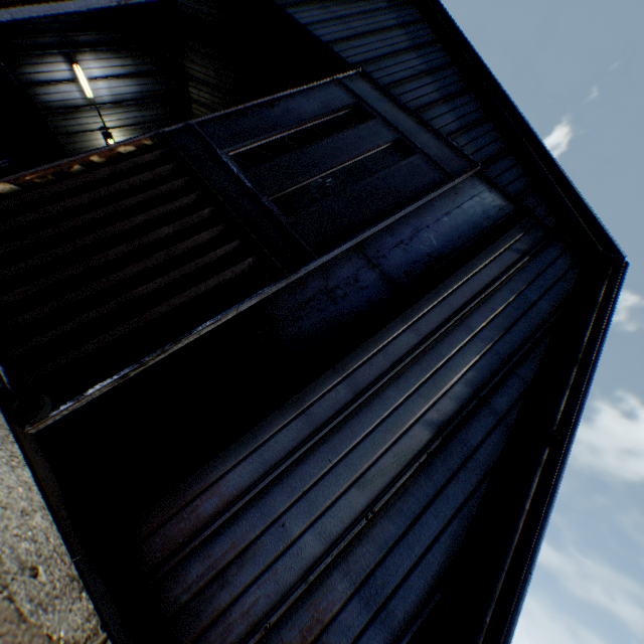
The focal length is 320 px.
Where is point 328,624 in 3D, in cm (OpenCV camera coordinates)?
(8, 376, 400)

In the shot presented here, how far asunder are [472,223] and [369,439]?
18.3 feet

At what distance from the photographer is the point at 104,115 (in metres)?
19.7

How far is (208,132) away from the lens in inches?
289

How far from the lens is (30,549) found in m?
3.16

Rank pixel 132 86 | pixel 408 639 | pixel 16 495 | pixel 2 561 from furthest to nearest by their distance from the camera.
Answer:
pixel 132 86, pixel 408 639, pixel 16 495, pixel 2 561

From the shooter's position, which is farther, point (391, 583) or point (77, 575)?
point (391, 583)

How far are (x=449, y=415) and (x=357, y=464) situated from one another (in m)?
1.80

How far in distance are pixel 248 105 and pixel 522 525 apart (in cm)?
1010

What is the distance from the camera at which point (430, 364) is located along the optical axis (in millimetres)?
5801

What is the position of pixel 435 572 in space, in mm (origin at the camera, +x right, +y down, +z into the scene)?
(1555, 3434, 4422)

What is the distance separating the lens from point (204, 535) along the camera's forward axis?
420cm

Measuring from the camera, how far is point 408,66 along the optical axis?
34.0 ft

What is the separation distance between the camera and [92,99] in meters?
18.8

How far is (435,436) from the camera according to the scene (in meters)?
5.25

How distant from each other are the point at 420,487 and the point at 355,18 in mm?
14617

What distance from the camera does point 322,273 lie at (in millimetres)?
6289

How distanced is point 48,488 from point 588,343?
900 cm

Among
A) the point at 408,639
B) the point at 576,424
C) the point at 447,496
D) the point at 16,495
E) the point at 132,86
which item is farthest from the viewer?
the point at 132,86

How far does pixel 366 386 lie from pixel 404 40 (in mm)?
12374

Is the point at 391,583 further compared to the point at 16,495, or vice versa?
the point at 391,583

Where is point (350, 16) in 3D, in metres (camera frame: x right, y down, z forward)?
(1.01, -10.71, 11.29)

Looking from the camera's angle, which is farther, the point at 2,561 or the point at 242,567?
the point at 242,567
